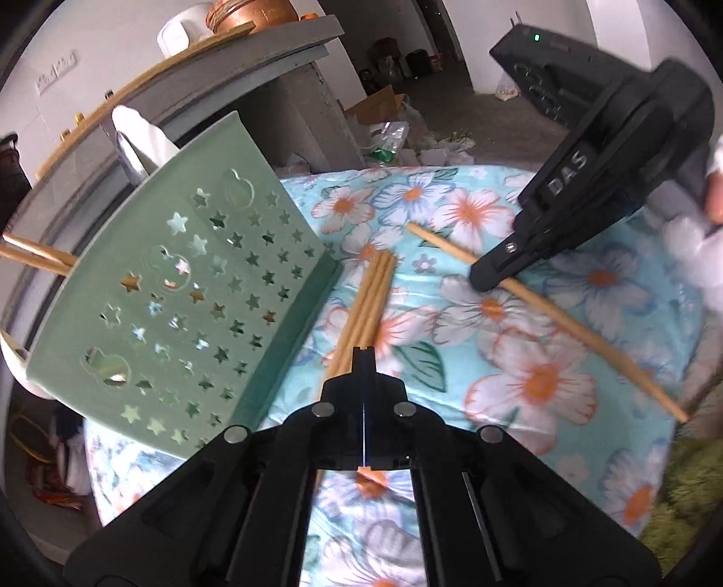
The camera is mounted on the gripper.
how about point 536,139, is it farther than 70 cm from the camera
Yes
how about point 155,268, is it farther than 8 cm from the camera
Yes
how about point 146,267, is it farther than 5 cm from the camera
Yes
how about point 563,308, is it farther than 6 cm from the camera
Yes
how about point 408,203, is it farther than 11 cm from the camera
Yes
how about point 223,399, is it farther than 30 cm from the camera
No
